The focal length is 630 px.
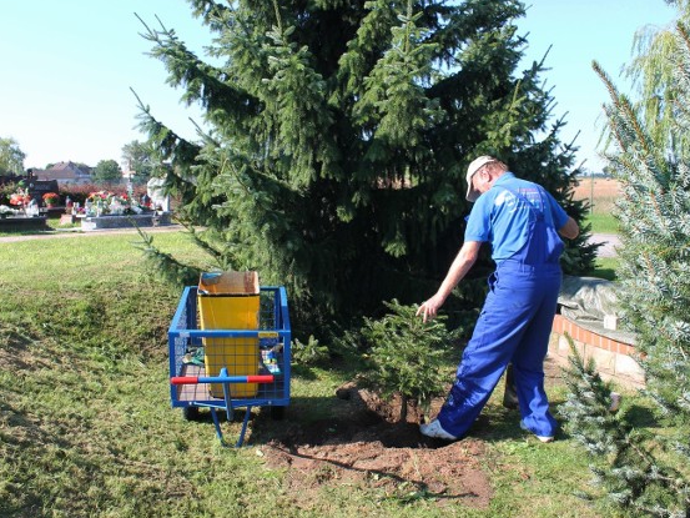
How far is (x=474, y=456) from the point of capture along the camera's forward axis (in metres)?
4.13

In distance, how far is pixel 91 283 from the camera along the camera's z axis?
7.26 m

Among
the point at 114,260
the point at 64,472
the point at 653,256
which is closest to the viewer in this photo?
the point at 653,256

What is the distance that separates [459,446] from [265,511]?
1435 mm

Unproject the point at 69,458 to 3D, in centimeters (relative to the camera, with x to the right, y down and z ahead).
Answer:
(-162, 117, 374)

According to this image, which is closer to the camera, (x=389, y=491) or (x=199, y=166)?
(x=389, y=491)

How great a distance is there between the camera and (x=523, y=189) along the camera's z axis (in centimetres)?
405

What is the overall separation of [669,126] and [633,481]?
1.48 metres

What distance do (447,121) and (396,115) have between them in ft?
3.84

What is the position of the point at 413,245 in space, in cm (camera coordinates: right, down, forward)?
(73, -15, 671)

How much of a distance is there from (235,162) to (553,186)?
3.33 meters

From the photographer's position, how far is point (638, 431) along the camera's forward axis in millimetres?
2633

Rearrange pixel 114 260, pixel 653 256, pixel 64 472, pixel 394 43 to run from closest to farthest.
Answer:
pixel 653 256
pixel 64 472
pixel 394 43
pixel 114 260

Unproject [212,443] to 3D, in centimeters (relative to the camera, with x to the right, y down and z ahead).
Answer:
(-93, 130, 444)

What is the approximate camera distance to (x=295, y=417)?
513cm

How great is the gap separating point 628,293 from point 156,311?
18.1 feet

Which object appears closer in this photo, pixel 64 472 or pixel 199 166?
pixel 64 472

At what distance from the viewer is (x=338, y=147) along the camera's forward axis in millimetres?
6277

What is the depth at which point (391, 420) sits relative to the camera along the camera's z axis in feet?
16.8

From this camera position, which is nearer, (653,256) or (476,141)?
(653,256)

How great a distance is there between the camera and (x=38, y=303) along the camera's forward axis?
6.52 meters

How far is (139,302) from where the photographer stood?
281 inches

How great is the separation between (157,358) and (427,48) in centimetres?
389
